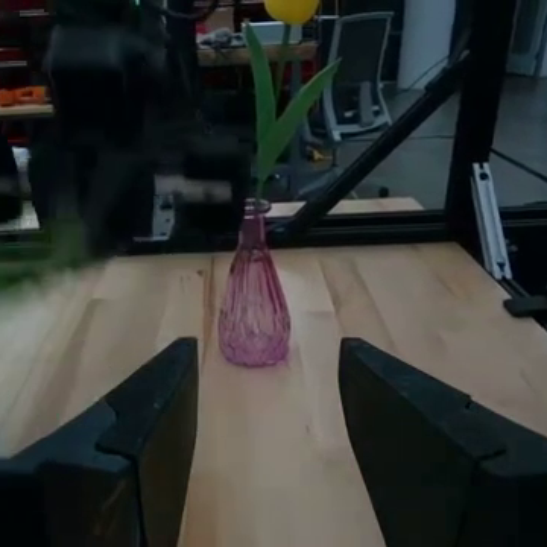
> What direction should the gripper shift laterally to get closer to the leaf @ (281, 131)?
right
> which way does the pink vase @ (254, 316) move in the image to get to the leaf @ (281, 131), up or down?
up
